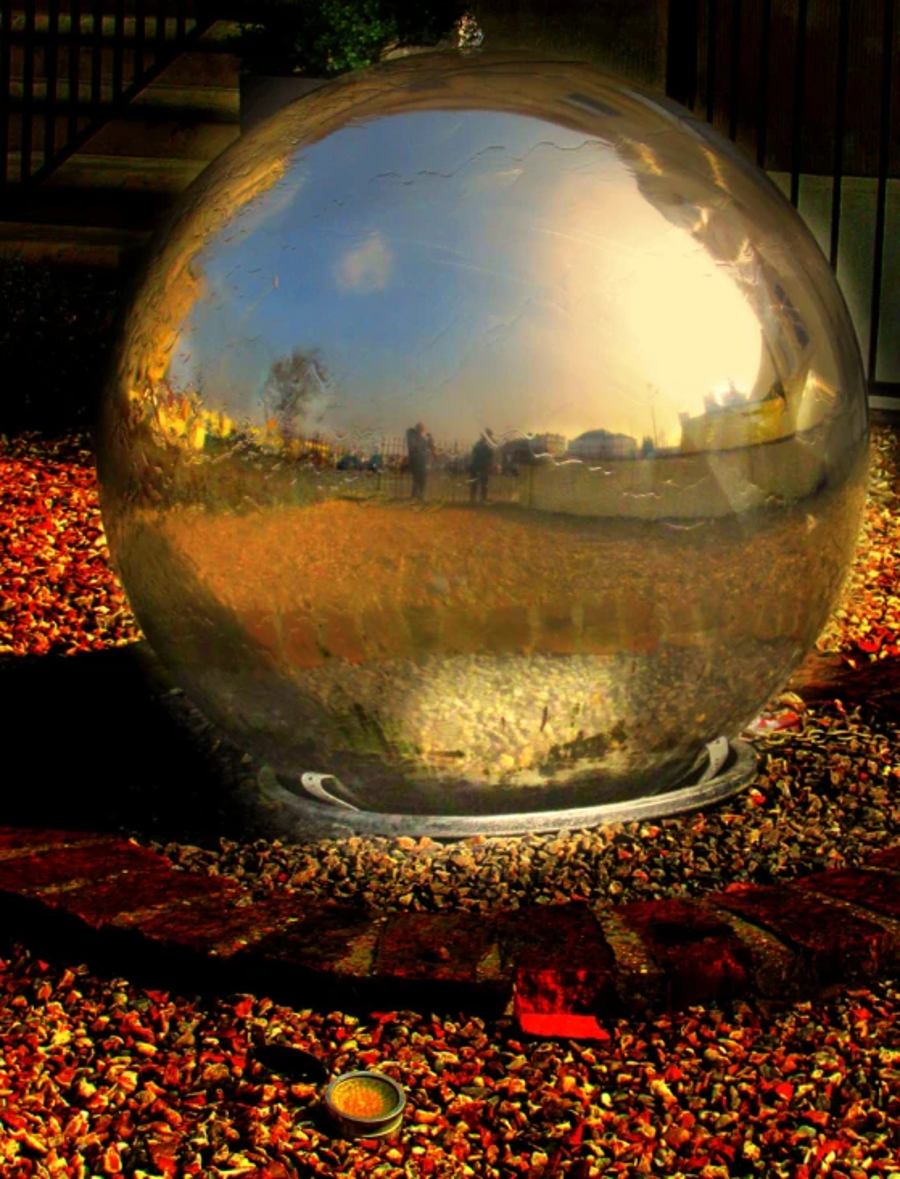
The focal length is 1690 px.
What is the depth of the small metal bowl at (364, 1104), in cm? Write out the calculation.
Opposite edges: (323, 1104), (406, 1104)
Actual span ≈ 14.2 cm
Span in the image = 406 − 323 = 83 px
Depth = focal length × actual span / span in the image = 1690 × 14.2 / 83 = 289.1 cm
